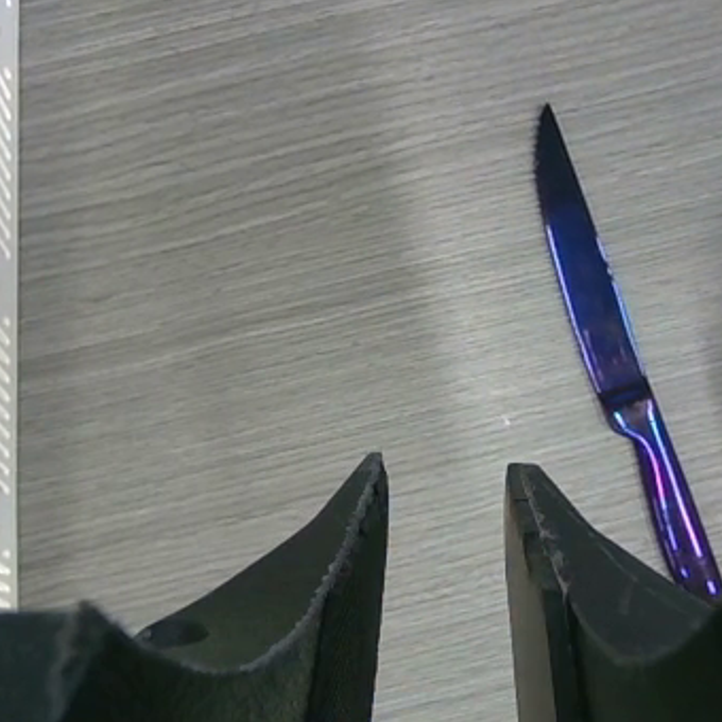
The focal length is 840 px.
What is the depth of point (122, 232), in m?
0.282
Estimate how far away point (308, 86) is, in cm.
28.2
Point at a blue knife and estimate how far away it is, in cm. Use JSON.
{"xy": [608, 338], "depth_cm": 29.8}
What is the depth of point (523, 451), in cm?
30.3
